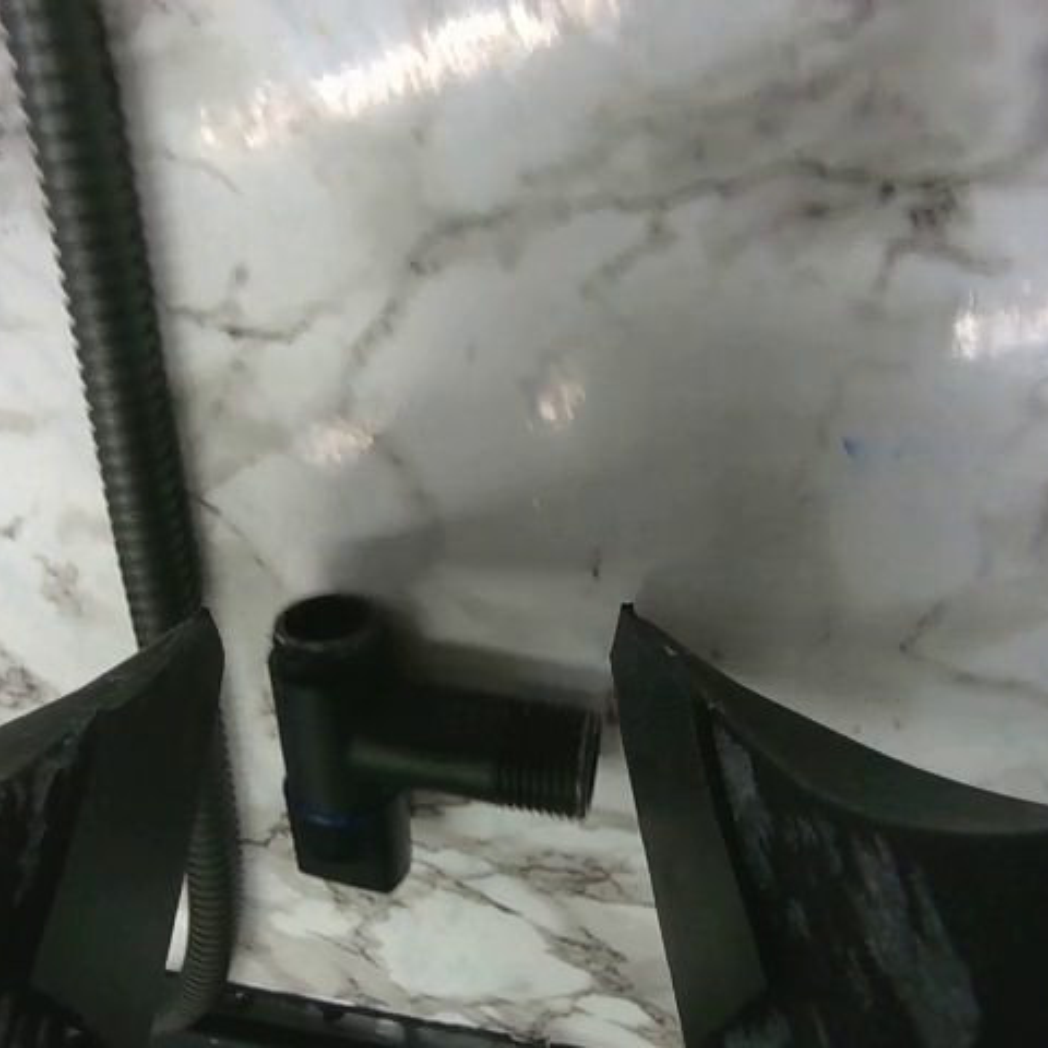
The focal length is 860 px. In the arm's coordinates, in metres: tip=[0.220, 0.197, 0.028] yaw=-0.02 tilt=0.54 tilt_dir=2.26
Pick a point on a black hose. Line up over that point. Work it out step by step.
Black hose: at (60, 49)
Where the gripper would land: (450, 596)
Gap right in the image ≈ -0.056 m
Gap up in the image ≈ 0.092 m
Image right, in the arm's axes = (cos(yaw), sin(yaw)) = (cos(-0.02), sin(-0.02)) = (1.000, -0.020)
Image up, in the arm's axes = (-sin(yaw), cos(yaw)) = (0.020, 1.000)
Move = gap right · image right + gap up · image up = -0.056 · (1.000, -0.020) + 0.092 · (0.020, 1.000) = (-0.054, 0.093) m
Target = tip + move = (0.220, 0.197) + (-0.054, 0.093) = (0.166, 0.290) m
Length of the move = √((-0.054)² + 0.093²) = 0.108 m
Lined up to begin with (within 0.02 m)? 0.108 ≥ 0.02, so no
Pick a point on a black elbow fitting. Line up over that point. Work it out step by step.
Black elbow fitting: at (370, 736)
Where the gripper would land: (450, 596)
Gap right in the image ≈ -0.009 m
Gap up in the image ≈ -0.022 m
Image right, in the arm's axes = (cos(yaw), sin(yaw)) = (cos(-0.02), sin(-0.02)) = (1.000, -0.020)
Image up, in the arm's axes = (-sin(yaw), cos(yaw)) = (0.020, 1.000)
Move = gap right · image right + gap up · image up = -0.009 · (1.000, -0.020) + (-0.022) · (0.020, 1.000) = (-0.009, -0.022) m
Target = tip + move = (0.220, 0.197) + (-0.009, -0.022) = (0.211, 0.175) m
Length of the move = √((-0.009)² + (-0.022)²) = 0.024 m
Lined up to begin with (within 0.02 m)? 0.024 ≥ 0.02, so no
